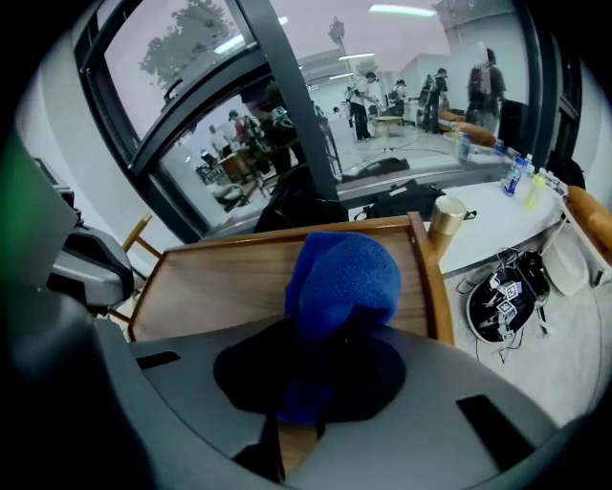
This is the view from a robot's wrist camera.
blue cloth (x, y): x=344, y=278
